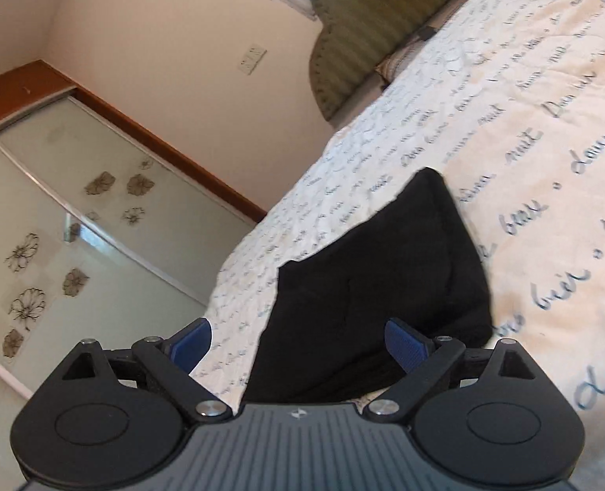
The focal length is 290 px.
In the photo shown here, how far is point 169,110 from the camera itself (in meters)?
1.626

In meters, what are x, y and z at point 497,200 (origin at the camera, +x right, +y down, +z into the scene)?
(0.153, -0.037, 0.192)

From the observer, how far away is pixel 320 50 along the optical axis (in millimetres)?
1250

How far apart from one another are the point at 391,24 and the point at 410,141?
1171mm

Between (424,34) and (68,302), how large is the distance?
6.304 ft

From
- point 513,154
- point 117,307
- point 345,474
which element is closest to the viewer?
point 345,474

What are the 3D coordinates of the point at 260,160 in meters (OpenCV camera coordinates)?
(-0.263, -0.529, 1.761)

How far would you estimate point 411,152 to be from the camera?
38.2 centimetres

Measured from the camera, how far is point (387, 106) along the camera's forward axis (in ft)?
1.992

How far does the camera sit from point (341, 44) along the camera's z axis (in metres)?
1.205

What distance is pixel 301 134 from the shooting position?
1616mm

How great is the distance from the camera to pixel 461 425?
0.045 m

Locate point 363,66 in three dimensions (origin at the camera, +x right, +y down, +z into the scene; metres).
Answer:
(0.300, -0.906, 1.254)

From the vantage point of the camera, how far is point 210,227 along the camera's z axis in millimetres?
1682

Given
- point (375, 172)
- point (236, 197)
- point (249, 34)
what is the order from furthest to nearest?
point (236, 197)
point (249, 34)
point (375, 172)

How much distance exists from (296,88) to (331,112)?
239mm

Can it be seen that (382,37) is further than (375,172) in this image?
Yes

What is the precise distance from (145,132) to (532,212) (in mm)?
2118

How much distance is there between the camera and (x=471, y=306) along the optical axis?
0.506ft

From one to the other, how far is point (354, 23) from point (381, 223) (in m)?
1.373

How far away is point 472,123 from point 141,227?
57.72 inches

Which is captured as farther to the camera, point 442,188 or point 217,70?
point 217,70
